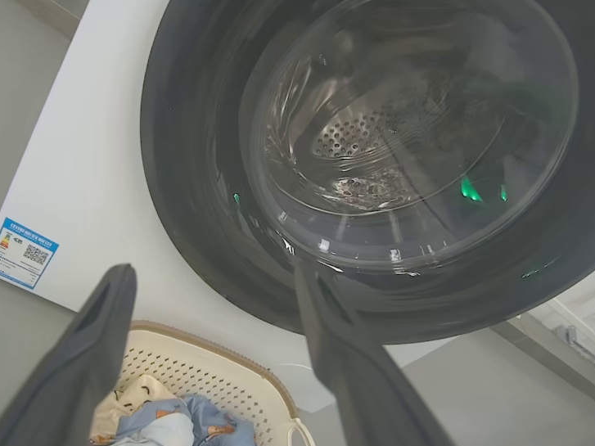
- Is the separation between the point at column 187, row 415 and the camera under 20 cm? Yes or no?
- no
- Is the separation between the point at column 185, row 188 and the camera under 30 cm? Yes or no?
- no
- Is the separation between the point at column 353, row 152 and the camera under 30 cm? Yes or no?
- no
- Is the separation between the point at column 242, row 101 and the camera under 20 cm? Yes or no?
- no
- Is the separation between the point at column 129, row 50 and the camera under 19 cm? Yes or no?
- no
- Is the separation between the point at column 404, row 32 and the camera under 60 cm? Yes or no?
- yes
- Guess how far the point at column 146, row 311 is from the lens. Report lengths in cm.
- 52.2 cm
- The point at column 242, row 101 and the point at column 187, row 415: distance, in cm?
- 36.8 cm
